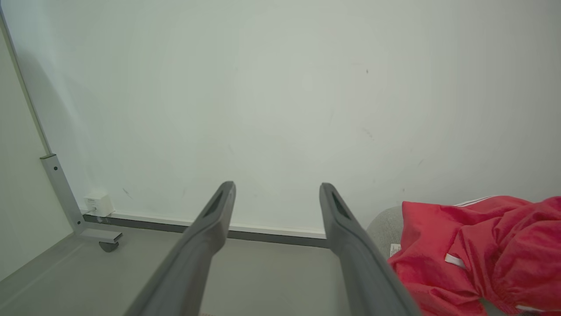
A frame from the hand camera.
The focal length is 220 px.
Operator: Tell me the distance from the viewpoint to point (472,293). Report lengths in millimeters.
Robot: 221
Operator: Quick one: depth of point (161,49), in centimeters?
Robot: 61.4
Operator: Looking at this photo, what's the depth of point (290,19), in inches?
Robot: 20.9
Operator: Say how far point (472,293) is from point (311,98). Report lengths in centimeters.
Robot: 52.4
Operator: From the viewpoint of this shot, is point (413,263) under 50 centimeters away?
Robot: yes
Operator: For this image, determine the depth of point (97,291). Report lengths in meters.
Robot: 0.638
